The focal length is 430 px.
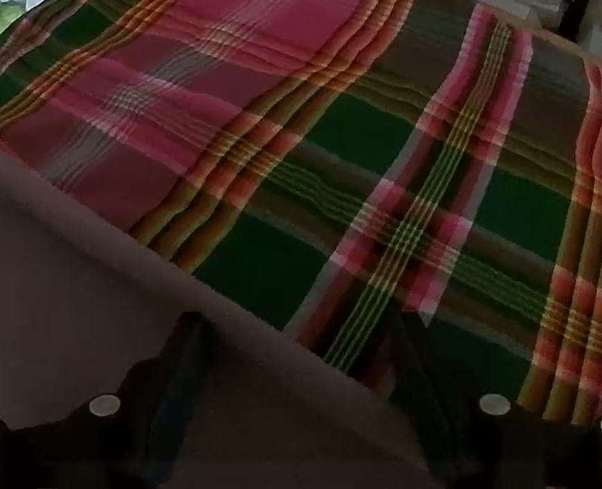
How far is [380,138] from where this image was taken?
0.175 m

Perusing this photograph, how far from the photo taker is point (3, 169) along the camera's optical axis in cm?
14.4

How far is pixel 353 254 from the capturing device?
0.479 feet

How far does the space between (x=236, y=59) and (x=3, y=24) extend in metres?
0.508

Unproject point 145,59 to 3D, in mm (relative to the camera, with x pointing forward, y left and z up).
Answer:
(212, 88, 103)

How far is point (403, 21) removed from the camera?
213mm

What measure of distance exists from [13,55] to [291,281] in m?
0.256

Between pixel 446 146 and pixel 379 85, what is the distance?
0.047m

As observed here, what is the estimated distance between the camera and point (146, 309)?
13.2cm

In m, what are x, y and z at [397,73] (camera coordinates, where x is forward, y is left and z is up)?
(0.197, -0.049, 0.085)

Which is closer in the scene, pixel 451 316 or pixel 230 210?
pixel 451 316

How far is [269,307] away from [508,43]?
0.621 feet

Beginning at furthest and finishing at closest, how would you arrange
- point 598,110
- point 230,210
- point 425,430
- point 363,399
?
point 598,110 → point 230,210 → point 363,399 → point 425,430

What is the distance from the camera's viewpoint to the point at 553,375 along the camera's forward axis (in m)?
0.119

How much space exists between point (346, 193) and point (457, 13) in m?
0.141

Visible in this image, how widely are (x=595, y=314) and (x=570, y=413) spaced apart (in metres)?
0.040

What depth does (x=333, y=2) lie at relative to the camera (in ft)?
0.743

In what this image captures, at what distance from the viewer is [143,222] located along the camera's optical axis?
154mm

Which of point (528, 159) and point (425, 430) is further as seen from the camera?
point (528, 159)

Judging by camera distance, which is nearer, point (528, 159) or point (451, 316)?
point (451, 316)

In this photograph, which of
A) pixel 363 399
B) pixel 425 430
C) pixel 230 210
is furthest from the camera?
pixel 230 210

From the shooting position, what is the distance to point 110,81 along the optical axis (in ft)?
0.664

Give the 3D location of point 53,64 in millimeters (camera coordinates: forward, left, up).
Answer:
(217, 157, 110)
